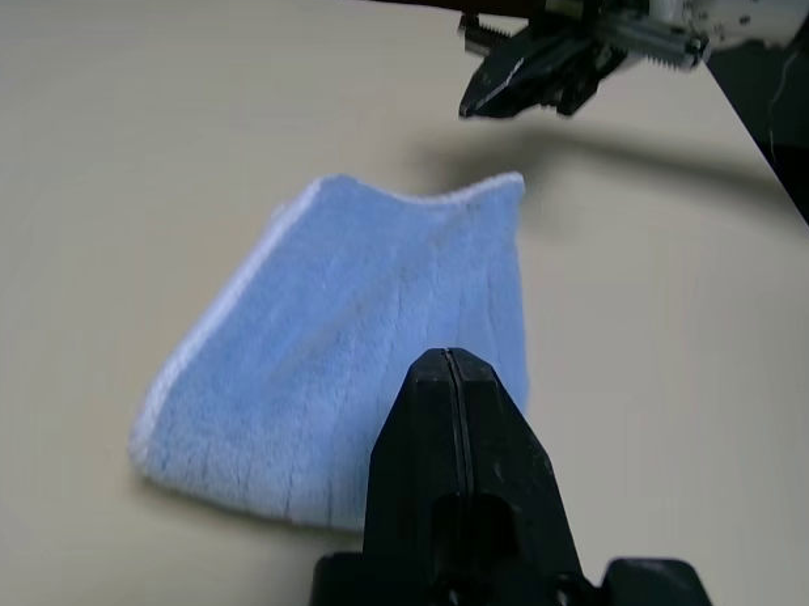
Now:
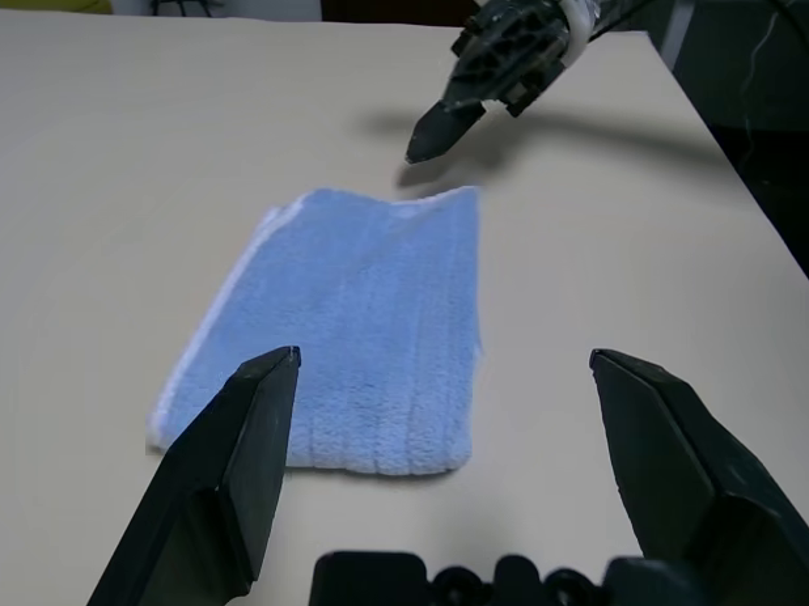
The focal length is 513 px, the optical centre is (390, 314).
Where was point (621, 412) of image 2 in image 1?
on the gripper
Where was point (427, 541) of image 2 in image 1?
out of view
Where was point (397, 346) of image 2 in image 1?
hidden
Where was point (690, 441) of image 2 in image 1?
on the gripper
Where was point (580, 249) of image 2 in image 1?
[623, 294]
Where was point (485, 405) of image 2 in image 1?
hidden
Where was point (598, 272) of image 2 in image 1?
[644, 324]
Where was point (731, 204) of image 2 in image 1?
[785, 250]
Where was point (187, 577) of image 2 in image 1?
on the gripper
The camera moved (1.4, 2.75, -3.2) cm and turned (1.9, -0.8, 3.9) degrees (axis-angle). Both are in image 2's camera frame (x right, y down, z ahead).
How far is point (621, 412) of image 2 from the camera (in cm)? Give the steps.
In image 1: it moves with the camera, so can't triangulate
Estimated depth ≈ 10.0 cm
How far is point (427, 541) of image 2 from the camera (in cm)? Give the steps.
In image 1: out of view, so can't triangulate
Estimated depth ≈ 17.7 cm
